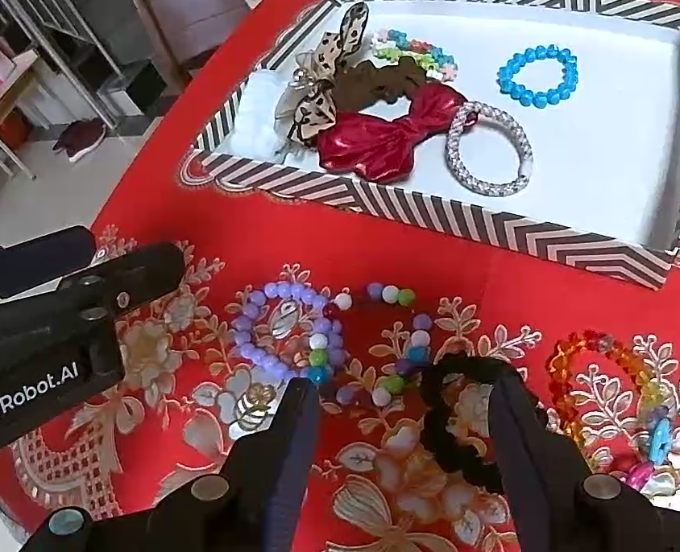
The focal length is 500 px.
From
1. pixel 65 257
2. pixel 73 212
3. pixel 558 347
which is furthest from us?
pixel 73 212

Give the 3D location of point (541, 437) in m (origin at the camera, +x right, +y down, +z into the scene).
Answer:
(0.040, 0.033, 0.091)

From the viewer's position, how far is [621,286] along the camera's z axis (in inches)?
8.82

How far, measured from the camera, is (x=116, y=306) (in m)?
0.143

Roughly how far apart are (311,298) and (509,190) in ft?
0.423

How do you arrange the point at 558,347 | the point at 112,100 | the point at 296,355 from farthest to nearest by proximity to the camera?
the point at 112,100
the point at 296,355
the point at 558,347

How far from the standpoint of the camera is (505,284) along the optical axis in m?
0.250

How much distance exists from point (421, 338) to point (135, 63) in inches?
93.89

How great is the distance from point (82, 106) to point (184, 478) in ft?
8.292

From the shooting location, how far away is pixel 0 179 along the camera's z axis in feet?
8.314

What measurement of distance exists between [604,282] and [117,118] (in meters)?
2.398

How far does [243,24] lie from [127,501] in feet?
1.681

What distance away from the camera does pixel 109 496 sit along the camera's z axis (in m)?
0.270

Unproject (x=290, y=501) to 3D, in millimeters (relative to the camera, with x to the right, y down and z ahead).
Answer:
(-10, 43, 89)

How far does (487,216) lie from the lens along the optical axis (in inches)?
9.26

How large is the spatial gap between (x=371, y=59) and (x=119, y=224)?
0.258m

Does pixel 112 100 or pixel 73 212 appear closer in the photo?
pixel 73 212

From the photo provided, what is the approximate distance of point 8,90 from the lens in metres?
1.952

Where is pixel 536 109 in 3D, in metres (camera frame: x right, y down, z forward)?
(0.129, -0.111, 0.300)

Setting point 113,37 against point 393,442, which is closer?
point 393,442

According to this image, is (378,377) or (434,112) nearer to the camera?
(378,377)

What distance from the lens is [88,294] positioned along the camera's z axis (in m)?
0.128

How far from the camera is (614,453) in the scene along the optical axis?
0.187 meters
